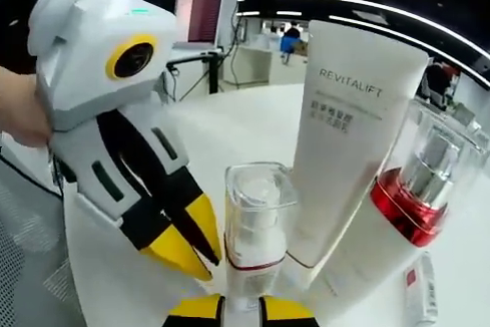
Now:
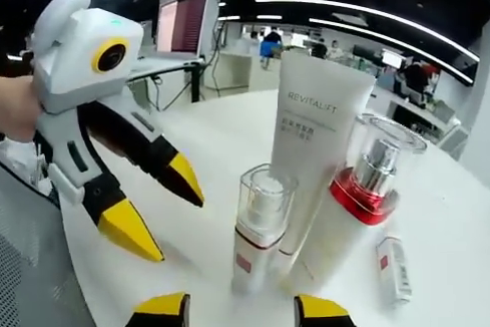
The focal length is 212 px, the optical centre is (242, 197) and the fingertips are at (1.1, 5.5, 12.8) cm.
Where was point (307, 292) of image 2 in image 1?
[327, 311]
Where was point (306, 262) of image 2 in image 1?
[328, 277]
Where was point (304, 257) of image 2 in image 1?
[327, 271]
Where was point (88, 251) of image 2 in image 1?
[88, 254]
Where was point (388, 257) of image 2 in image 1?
[416, 273]
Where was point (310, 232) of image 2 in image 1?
[339, 243]
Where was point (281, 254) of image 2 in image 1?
[299, 266]
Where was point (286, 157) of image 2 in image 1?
[315, 152]
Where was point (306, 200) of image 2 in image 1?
[338, 205]
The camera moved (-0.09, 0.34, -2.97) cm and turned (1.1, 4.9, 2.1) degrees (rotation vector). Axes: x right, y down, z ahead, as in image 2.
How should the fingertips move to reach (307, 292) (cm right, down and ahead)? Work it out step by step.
In image 1: (327, 311)
Lens distortion: too large to triangulate
Estimated depth ≈ 16.1 cm
Right of the camera ≈ 5.5 cm
Down from the camera ≈ 8.1 cm
Offset = (right, down, depth) - fingertips = (5.5, 8.1, 16.1) - (1.1, 5.5, 12.8) = (4.4, 2.6, 3.3) cm
Is that point where the fingertips would close? no
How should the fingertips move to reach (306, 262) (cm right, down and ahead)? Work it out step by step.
In image 1: (328, 277)
Lens distortion: too large to triangulate
Estimated depth ≈ 15.0 cm
Right of the camera ≈ 4.8 cm
Down from the camera ≈ 4.9 cm
Offset = (right, down, depth) - fingertips = (4.8, 4.9, 15.0) - (1.1, 5.5, 12.8) = (3.7, -0.6, 2.2) cm
Is that point where the fingertips would close? no
